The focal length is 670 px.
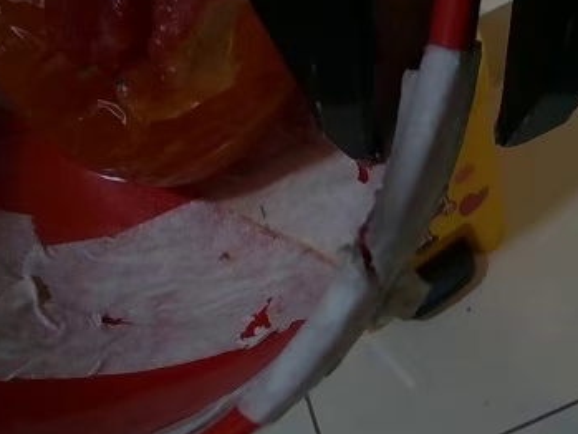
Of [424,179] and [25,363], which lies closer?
[424,179]

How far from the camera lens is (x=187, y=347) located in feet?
0.512

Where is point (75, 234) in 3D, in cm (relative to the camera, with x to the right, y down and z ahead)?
(-5.2, 0.4, 17.2)

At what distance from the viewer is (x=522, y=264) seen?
0.597 m

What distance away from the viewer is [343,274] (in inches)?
3.16

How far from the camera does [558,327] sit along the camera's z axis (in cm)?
57.3

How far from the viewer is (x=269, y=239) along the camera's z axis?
0.154 metres

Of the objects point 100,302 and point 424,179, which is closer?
point 424,179

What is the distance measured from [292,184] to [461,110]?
0.234ft

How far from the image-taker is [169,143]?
12.7 centimetres

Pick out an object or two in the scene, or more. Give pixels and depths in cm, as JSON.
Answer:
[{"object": "orange plastic bag", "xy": [118, 10], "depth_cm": 12.5}, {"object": "red basket", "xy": [93, 355], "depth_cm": 15.4}]

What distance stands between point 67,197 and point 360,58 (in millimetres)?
121

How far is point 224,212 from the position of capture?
6.29 inches

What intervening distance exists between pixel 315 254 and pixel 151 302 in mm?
43

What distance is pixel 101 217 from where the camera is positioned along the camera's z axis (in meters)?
0.170

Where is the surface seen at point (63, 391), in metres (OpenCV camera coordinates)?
(-0.046, 0.036, 0.146)

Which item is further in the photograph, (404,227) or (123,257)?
(123,257)

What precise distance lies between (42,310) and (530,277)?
1.671ft
